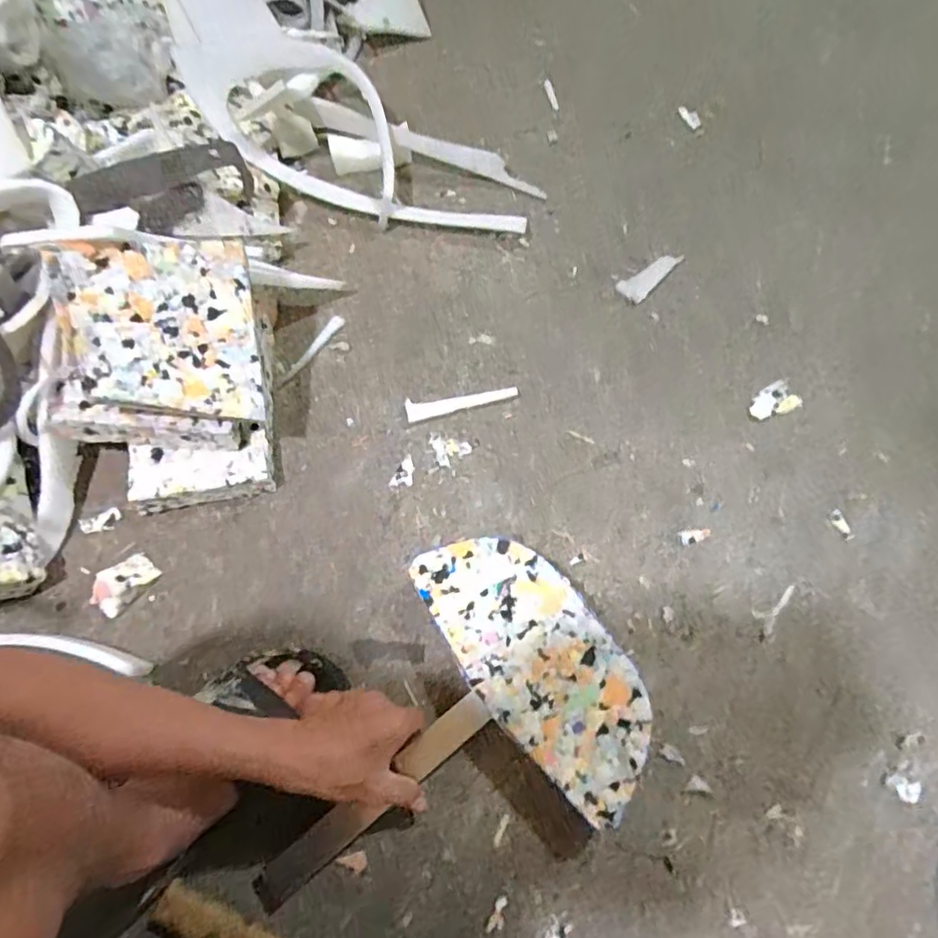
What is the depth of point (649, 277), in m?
0.73
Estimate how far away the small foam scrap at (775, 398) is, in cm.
67.6
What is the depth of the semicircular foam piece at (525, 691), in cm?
52.7
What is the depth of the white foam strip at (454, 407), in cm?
67.9
